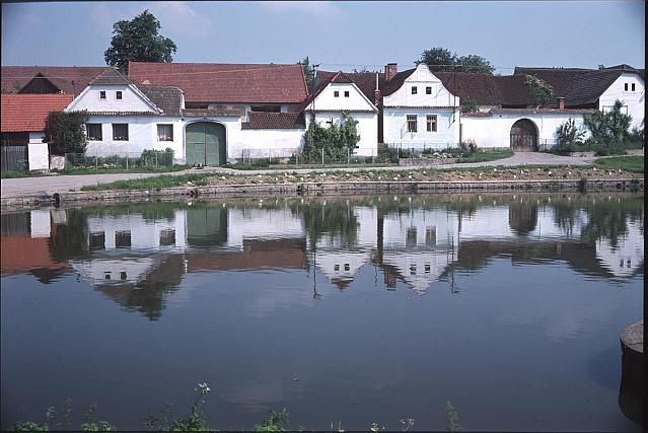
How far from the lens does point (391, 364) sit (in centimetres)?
727

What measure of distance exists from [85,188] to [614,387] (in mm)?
19195

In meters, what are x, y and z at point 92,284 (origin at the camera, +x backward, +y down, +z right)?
(-11.17, 0.92, -3.13)

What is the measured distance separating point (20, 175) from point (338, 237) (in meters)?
14.8

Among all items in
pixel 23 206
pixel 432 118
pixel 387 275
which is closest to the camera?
pixel 387 275

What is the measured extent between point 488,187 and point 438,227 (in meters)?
10.6

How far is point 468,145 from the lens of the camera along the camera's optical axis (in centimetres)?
3609

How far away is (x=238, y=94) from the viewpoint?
38.4 meters

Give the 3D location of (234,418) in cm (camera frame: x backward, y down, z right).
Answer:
(-597, 146, -65)

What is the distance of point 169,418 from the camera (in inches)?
230

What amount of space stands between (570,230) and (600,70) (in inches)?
1005

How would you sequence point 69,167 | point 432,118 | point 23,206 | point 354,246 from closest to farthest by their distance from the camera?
point 354,246 < point 23,206 < point 69,167 < point 432,118

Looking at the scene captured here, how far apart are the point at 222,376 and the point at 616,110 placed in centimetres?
3273

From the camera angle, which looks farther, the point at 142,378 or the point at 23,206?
the point at 23,206

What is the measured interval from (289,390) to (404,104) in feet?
100

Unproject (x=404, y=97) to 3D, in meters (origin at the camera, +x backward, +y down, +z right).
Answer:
(-36.21, -5.21, 3.52)

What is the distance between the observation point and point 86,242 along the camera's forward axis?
15066mm

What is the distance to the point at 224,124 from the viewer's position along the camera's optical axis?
107 ft

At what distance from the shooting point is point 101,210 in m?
20.7

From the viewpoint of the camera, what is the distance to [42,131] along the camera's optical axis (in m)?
29.9

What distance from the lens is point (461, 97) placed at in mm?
40555

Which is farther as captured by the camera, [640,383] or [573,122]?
[573,122]

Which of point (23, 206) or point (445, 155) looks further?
point (445, 155)
